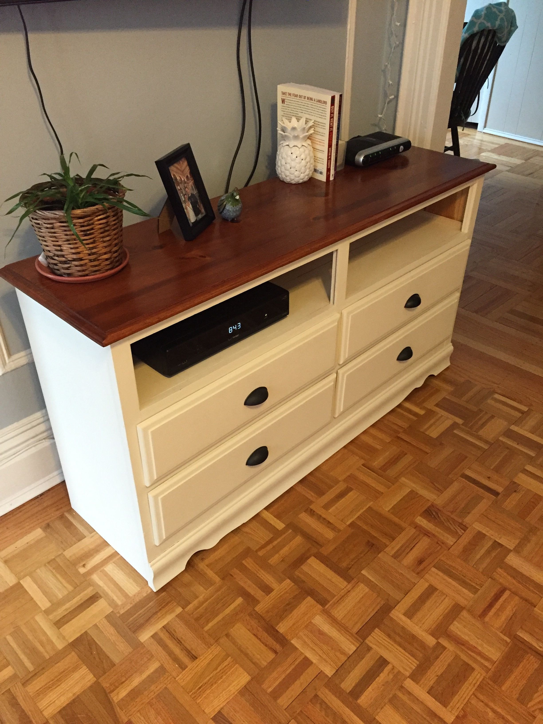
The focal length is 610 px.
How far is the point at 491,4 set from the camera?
318 cm

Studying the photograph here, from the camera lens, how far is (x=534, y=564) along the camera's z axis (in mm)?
1496

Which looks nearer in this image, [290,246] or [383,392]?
[290,246]

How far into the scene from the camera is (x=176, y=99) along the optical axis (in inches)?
59.9

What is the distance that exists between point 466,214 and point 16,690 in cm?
170

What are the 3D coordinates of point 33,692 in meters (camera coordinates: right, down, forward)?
(-0.48, 0.66, 1.23)

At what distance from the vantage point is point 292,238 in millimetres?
1364

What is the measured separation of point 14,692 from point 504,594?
3.56 ft

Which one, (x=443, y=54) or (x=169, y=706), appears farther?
(x=443, y=54)

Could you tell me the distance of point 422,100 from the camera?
6.81 feet

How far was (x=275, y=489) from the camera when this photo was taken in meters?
1.66

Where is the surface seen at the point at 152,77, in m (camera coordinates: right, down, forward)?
(-0.28, -0.67, 1.45)

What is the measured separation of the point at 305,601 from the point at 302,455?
15.7 inches

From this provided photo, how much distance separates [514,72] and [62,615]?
4.61 m

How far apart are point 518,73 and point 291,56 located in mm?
3389

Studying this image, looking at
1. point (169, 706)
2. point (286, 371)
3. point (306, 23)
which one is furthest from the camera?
point (306, 23)

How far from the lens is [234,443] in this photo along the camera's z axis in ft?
4.65

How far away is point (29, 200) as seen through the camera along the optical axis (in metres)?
1.10

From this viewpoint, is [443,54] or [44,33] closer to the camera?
[44,33]

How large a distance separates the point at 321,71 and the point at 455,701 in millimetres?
1697

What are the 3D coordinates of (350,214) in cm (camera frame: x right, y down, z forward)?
(19, -36, 148)

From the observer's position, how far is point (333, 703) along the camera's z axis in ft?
3.99

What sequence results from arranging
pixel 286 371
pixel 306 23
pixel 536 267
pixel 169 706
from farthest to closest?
pixel 536 267 → pixel 306 23 → pixel 286 371 → pixel 169 706
